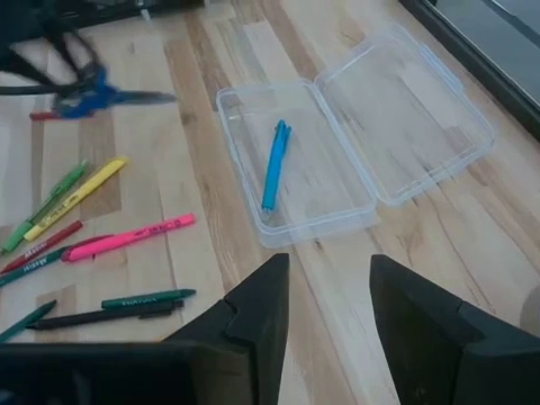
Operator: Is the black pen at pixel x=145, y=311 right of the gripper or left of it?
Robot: Left.
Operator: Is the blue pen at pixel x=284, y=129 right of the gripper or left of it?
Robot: Left.
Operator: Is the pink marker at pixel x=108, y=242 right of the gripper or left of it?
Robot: Left.
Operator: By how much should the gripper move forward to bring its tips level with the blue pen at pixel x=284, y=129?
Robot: Close to 358 millimeters.
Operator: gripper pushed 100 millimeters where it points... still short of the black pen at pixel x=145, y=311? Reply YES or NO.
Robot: YES
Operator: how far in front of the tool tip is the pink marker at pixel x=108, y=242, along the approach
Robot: Roughly 244 millimeters.
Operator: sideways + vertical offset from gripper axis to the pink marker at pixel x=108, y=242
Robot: You'd move 206 millimeters left and 112 millimeters down.
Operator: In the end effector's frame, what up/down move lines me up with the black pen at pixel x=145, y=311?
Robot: You'd move 155 millimeters down.
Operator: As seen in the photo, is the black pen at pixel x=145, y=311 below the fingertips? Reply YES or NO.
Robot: YES.
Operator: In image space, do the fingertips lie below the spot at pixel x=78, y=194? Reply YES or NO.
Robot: YES.
